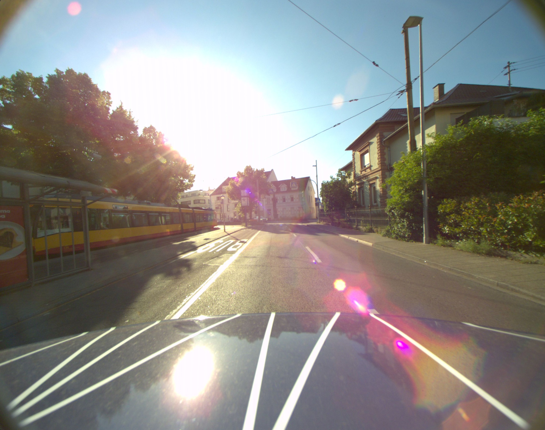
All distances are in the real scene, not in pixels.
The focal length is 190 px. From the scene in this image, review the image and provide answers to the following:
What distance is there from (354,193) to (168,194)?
2428 cm

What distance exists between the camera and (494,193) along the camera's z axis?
710cm

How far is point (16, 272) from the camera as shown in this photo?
4.23 meters

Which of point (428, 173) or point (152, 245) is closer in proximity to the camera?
point (428, 173)

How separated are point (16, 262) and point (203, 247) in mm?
6890

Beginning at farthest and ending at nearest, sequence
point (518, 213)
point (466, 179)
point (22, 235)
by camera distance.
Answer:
point (466, 179) → point (518, 213) → point (22, 235)

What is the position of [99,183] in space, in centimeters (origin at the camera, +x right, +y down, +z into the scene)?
(-1446, -280, 1591)

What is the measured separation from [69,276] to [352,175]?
25.3 meters

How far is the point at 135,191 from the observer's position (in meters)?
27.3

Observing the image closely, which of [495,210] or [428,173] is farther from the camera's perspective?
[428,173]

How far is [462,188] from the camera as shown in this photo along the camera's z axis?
713 centimetres

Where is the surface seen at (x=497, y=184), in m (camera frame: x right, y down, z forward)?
(8.09, -1.16, 6.92)

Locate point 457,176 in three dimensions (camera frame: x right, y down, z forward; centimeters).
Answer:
(718, -160, 746)

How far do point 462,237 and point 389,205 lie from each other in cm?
283

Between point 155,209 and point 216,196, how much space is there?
53.9 metres

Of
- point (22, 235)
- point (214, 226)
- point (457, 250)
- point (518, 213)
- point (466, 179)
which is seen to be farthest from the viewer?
point (214, 226)

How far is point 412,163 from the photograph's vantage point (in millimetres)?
7432

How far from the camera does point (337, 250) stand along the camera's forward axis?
850cm

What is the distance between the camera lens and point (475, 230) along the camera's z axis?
18.4ft

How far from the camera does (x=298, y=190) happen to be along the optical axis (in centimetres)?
5613

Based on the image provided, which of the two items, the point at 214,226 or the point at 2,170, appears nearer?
the point at 2,170

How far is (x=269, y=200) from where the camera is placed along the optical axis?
60702 mm

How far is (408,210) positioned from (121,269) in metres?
11.1
